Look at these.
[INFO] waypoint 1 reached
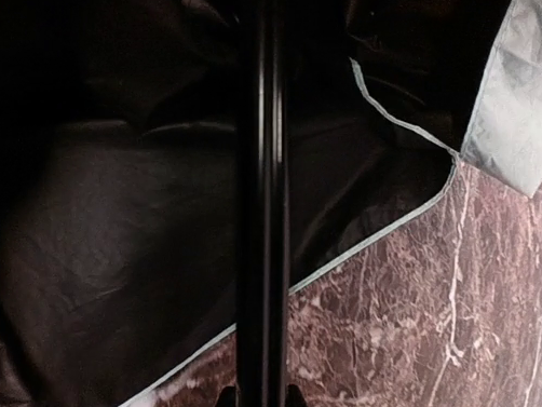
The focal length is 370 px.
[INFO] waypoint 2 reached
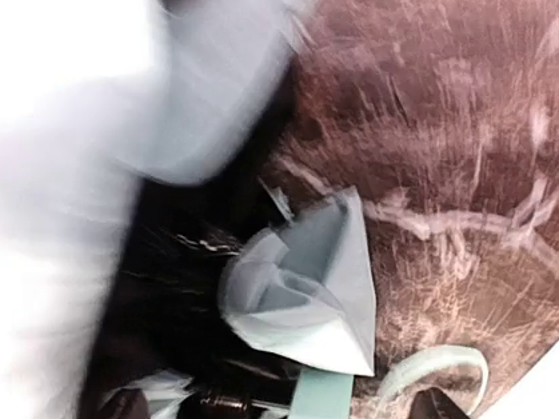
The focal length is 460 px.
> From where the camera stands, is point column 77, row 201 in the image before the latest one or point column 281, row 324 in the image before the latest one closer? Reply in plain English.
point column 281, row 324 in the image before the latest one
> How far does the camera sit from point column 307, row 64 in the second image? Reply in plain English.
Close to 9.5 inches.
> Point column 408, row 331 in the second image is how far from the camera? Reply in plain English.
7.8 inches.
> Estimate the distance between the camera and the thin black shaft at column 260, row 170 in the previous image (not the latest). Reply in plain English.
It's roughly 2.7 inches from the lens.
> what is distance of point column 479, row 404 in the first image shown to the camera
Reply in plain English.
Point column 479, row 404 in the first image shown sits about 10.7 inches away.
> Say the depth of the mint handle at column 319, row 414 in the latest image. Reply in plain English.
The mint handle at column 319, row 414 in the latest image sits about 6.8 inches away.
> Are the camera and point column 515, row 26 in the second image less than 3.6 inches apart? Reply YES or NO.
NO
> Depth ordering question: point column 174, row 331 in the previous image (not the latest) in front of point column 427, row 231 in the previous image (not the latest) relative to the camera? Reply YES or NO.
YES
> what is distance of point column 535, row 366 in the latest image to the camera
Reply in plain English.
Maybe 6.6 inches.
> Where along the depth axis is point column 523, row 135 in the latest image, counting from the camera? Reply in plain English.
The camera is 7.2 inches from point column 523, row 135 in the latest image.
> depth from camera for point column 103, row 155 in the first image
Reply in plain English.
Approximately 5.0 inches.
